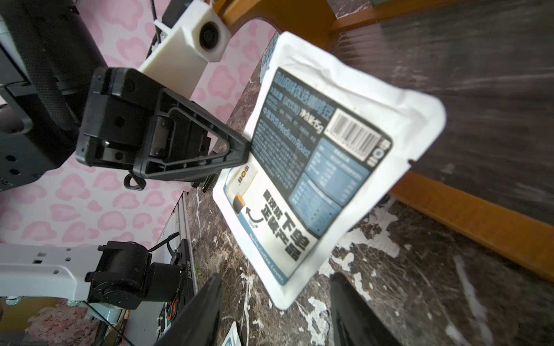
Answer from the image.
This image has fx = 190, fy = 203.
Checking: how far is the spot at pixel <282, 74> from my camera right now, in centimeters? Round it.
11 cm
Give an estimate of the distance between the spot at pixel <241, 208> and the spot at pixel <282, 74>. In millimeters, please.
81 mm
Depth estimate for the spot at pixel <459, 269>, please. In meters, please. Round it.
0.12 m
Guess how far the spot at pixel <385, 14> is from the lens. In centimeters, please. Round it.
23 cm
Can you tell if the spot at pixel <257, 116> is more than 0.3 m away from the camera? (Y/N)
N
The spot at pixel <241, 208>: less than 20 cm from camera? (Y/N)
Y
